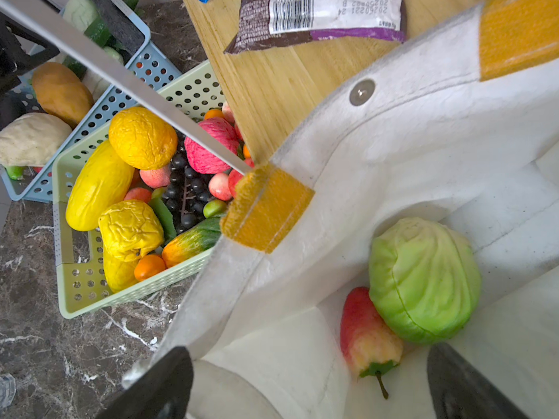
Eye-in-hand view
[request] If you measured from the camera, would the red fruit or the cabbage be closer? Format: JSON
[reply] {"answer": "cabbage"}
[request] The cabbage — how wide is it in reality? Use mm. Format: JSON
[reply] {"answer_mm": 87}
[request] Compute the norm of the vector from the cabbage at pixel (423,279) to the red fruit at pixel (367,333). Use mm. Format: JSON
[reply] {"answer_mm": 76}
